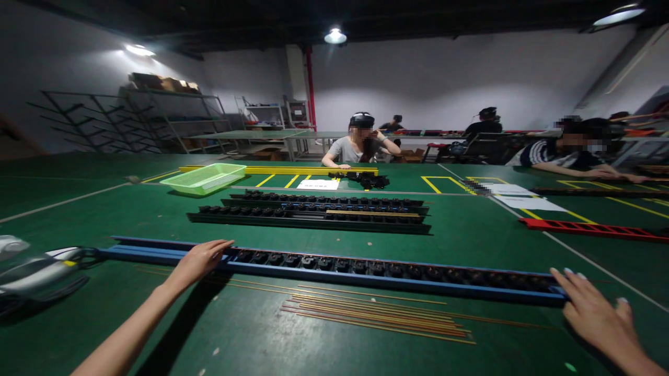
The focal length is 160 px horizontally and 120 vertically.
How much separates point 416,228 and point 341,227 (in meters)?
0.239

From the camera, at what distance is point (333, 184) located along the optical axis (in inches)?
34.92

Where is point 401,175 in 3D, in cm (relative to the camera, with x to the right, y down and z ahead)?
(37.6, -9.1, 97.5)

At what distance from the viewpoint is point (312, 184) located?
0.893 metres

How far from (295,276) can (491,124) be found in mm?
2817

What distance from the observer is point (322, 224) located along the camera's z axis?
0.531 metres

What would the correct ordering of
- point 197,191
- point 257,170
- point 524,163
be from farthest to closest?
point 524,163 → point 257,170 → point 197,191

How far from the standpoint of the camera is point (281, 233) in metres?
0.545

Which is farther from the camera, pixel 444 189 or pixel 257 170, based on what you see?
pixel 257 170

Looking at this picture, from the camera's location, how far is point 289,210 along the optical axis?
607 millimetres

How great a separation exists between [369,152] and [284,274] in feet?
3.821

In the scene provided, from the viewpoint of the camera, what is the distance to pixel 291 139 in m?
2.695

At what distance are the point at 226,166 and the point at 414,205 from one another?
42.59 inches

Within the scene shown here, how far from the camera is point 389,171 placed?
103.3cm

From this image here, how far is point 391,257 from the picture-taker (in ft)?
1.509

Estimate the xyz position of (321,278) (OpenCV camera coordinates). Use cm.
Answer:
(-4.0, 27.9, 37.6)

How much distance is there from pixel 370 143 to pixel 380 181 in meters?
0.562

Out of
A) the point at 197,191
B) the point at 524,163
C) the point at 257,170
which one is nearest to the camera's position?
the point at 197,191

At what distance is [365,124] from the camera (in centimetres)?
102.6

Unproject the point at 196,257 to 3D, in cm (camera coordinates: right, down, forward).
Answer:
(-31.2, 20.7, 36.0)

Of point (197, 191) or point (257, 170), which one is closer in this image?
point (197, 191)

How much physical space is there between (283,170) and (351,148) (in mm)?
580

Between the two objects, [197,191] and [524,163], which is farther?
[524,163]
